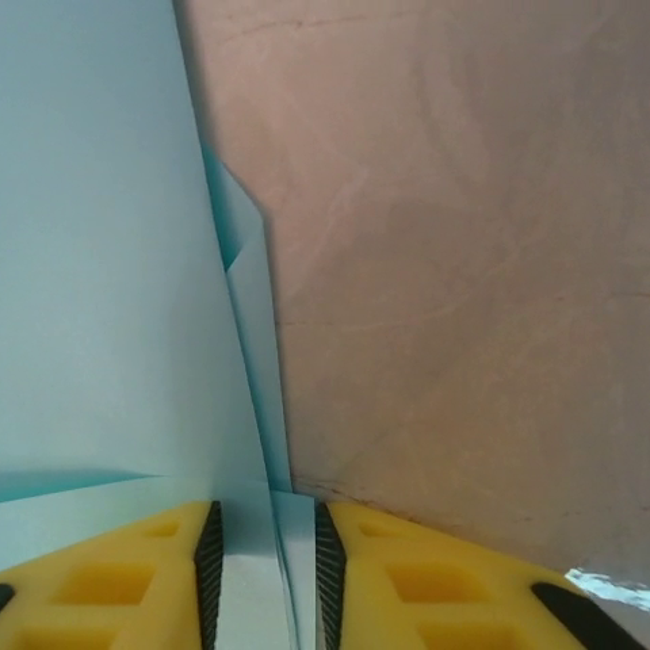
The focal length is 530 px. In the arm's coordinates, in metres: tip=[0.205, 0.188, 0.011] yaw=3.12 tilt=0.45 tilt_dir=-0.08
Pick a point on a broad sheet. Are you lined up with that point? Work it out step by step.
Broad sheet: pixel (10, 271)
Where the gripper would land: (268, 527)
Error right in the image ~ -0.044 m
Error up in the image ~ 0.043 m
Image right, in the arm's axes = (cos(yaw), sin(yaw)) = (cos(3.12), sin(3.12)) = (-1.000, 0.022)
Image up, in the arm's axes = (-sin(yaw), cos(yaw)) = (-0.022, -1.000)
Move = error right * image right + error up * image up = -0.044 * (-1.000, 0.022) + 0.043 * (-0.022, -1.000) = (0.043, -0.044) m
Target = tip + move = (0.205, 0.188) + (0.043, -0.044) = (0.248, 0.144) m
Distance to move = sqrt(0.043**2 + (-0.044)**2) = 0.062 m
Lined up (within 0.02 m)? 0.062 >= 0.02, so no
